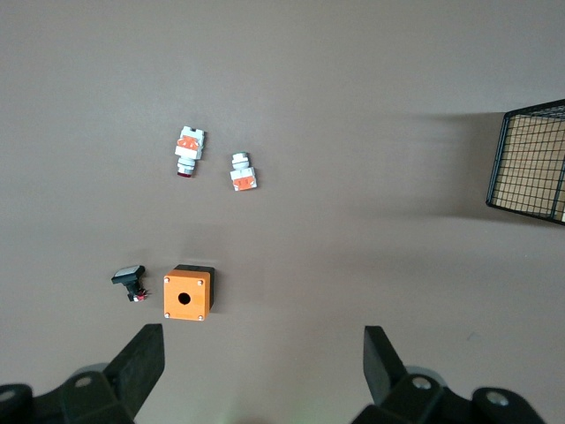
How far is pixel [277, 100] from where the picture was taken?
A. 57.6 centimeters
B. 12.1 centimeters
C. 125.6 centimeters
D. 26.4 centimeters

A.

What's the depth to pixel [21, 390]?
A. 20.7 centimeters
B. 9.9 centimeters
C. 2.3 centimeters
D. 4.7 centimeters

B.

Roughly how far is pixel [40, 110] from pixel [277, 100] in the actual scene?
A. 92.3 centimeters
B. 42.2 centimeters

B.

So how far away from us is pixel [199, 174] in this picture?
A. 36.5 centimeters
B. 100.2 centimeters
C. 60.5 centimeters

C.

